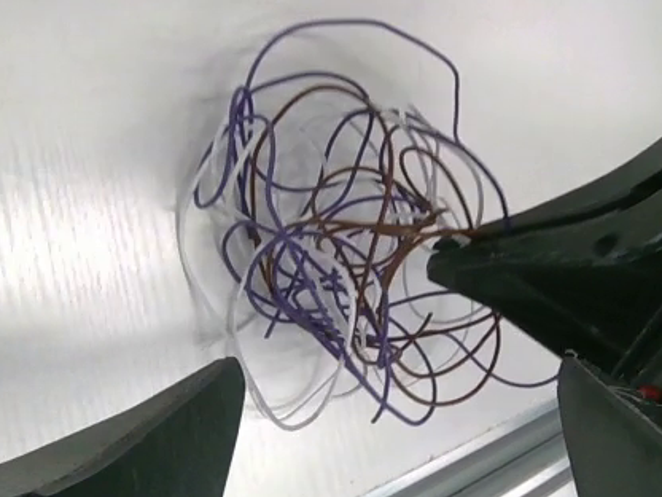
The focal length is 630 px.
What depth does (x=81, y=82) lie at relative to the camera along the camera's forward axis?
0.227 meters

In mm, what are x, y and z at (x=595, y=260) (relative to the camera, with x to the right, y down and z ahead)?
(74, 3, 170)

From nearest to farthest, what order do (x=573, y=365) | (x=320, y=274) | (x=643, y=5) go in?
(x=573, y=365)
(x=320, y=274)
(x=643, y=5)

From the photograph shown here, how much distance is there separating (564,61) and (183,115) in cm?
24.3

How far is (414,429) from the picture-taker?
0.308 m

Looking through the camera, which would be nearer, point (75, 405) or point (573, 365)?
point (573, 365)

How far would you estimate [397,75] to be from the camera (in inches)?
11.92

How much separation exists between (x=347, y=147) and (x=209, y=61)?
7.0 centimetres

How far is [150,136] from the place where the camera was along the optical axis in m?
0.239

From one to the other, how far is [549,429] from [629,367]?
0.205 meters

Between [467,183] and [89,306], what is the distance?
19.3cm

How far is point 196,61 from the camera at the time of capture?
0.249 meters

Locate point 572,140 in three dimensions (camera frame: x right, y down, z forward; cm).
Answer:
(14.6, -6.6, 37.7)

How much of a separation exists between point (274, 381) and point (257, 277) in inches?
1.77

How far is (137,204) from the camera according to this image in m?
0.235

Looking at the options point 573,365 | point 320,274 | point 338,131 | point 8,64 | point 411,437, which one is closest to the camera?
point 573,365

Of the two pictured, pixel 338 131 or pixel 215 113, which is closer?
pixel 215 113

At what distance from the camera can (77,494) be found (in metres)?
0.077

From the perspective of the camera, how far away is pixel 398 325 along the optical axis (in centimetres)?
30.3

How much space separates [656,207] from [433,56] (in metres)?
0.182

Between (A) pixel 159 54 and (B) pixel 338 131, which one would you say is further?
(B) pixel 338 131

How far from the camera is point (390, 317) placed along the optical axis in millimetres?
300

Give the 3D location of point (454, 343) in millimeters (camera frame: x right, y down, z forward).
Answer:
(63, 51, 325)
